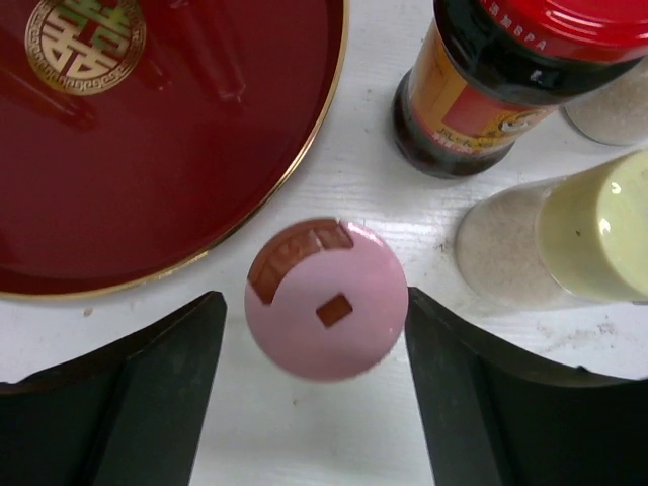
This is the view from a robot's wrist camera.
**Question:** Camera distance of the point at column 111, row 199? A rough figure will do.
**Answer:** 22 cm.

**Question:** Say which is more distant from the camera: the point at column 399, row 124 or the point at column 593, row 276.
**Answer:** The point at column 399, row 124.

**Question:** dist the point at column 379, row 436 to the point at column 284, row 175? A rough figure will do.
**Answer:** 15 cm.

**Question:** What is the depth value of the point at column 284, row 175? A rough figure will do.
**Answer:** 20 cm.

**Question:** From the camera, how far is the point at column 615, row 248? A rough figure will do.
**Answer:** 11 cm.

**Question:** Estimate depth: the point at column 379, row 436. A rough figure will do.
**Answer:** 21 cm.

